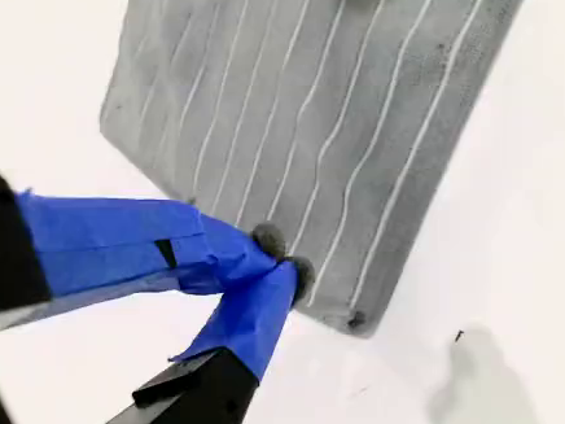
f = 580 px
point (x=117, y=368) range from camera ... 41.8 centimeters
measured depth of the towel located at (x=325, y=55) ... 29.2 centimeters
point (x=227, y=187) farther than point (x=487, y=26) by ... 11.2 centimeters
